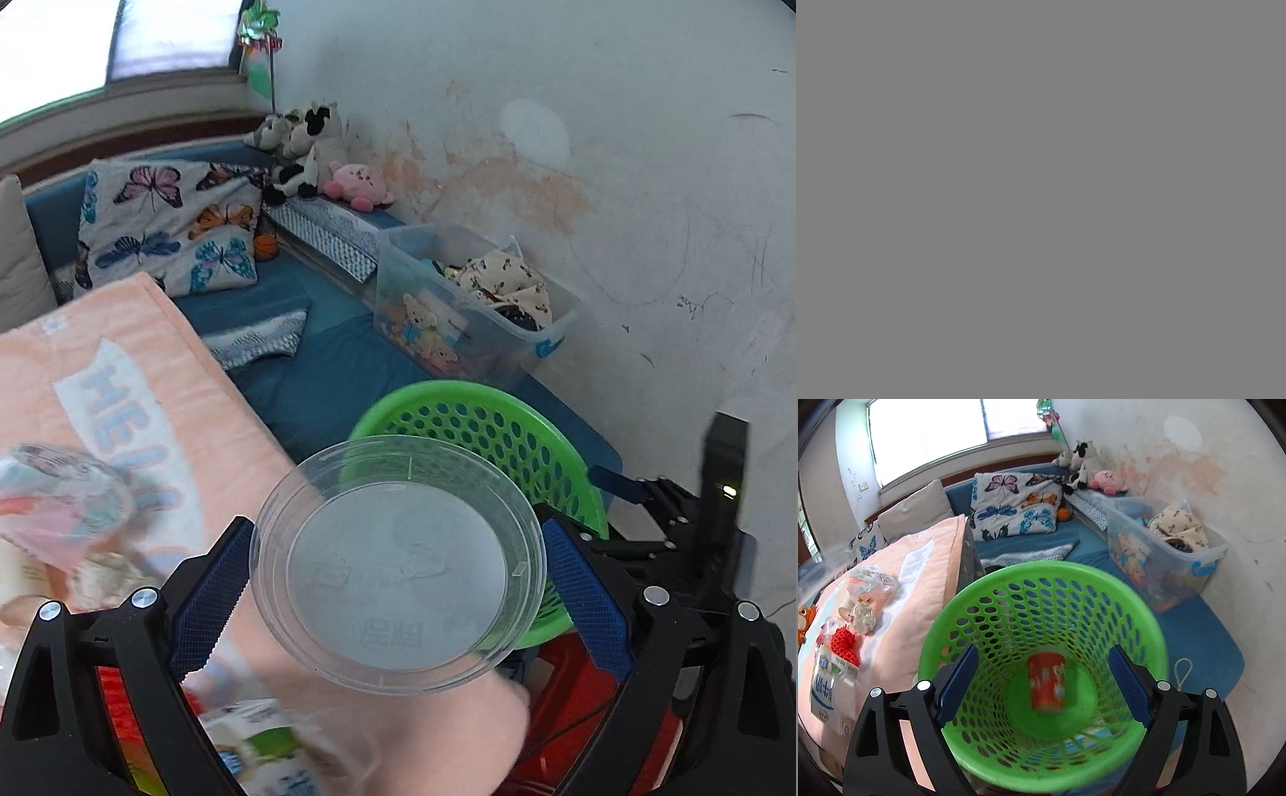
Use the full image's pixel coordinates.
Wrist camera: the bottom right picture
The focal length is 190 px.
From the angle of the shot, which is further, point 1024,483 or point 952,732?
point 1024,483

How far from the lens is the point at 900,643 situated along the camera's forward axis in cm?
19.7

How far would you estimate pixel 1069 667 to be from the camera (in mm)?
378

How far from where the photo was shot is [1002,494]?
1.029 meters

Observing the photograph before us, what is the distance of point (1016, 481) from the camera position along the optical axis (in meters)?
1.021

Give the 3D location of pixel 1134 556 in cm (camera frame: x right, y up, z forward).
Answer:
(30.4, 13.3, 56.8)

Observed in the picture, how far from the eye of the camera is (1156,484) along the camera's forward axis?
0.626 meters

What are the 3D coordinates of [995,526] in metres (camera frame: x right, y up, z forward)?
(-0.290, 0.417, 1.047)

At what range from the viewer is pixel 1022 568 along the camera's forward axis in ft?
0.868

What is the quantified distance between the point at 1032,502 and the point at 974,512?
391 mm

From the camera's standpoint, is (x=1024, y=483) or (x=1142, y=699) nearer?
(x=1142, y=699)

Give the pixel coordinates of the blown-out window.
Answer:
[929,430]

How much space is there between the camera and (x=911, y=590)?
0.924 ft

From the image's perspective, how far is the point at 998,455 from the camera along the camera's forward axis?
1.475 metres

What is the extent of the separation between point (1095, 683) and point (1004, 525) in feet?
3.197

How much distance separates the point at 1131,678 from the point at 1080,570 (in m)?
0.187

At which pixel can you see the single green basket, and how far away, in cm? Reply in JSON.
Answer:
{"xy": [1042, 643], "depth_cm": 37.2}

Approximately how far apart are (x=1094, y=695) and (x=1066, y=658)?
10.1 cm

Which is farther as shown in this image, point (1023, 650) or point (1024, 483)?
point (1024, 483)
